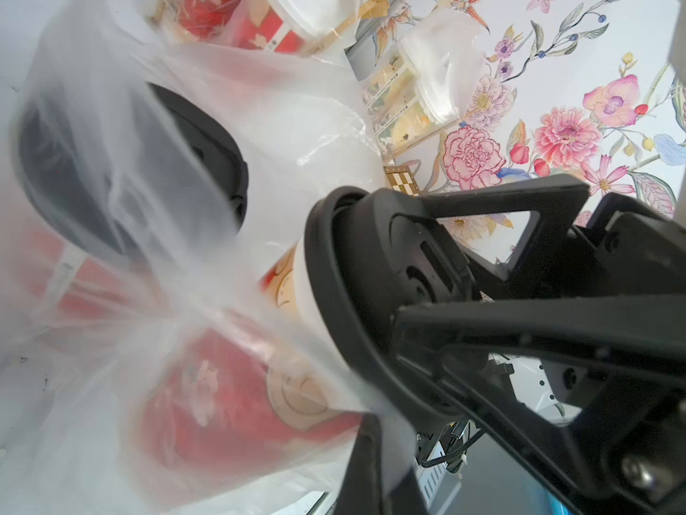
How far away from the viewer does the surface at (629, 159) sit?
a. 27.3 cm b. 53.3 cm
b
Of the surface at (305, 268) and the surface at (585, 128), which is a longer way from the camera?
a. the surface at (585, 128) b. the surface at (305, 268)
a
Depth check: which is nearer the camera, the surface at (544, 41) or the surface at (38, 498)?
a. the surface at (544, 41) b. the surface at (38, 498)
b
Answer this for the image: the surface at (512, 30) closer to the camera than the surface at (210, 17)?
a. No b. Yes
a
